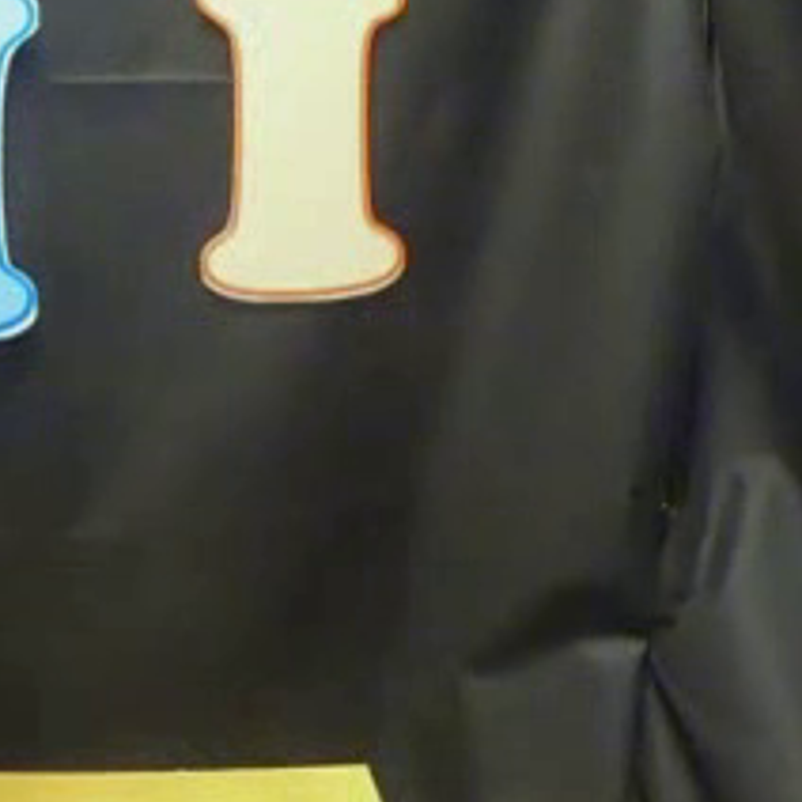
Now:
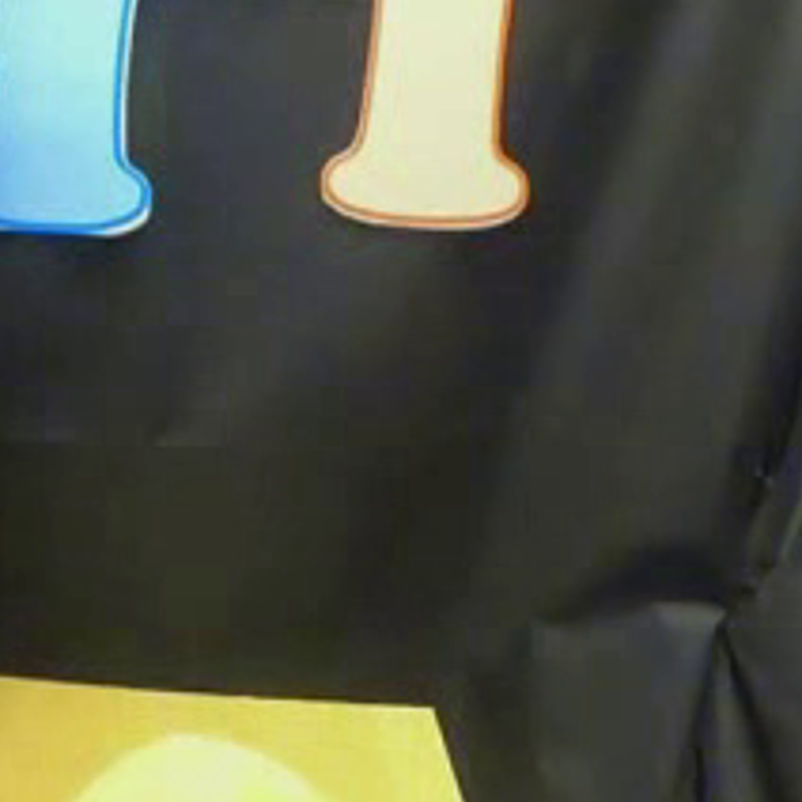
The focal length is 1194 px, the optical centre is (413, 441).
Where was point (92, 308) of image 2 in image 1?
out of view
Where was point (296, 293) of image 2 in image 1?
[187, 376]
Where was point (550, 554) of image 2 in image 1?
[468, 604]
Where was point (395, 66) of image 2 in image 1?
[260, 144]
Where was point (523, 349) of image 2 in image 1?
[419, 409]
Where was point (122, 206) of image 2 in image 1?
[9, 308]
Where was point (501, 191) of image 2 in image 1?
[377, 256]
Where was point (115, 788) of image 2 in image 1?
out of view
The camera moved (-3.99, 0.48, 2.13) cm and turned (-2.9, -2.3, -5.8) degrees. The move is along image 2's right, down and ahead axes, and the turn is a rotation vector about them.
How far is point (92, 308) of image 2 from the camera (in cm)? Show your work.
Same point in image 1: out of view, so can't triangulate
Depth by eye ≈ 85.1 cm
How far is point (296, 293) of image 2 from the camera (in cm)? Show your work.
Same point in image 1: (187, 376)
Lens distortion: too large to triangulate
Depth by eye ≈ 89.3 cm
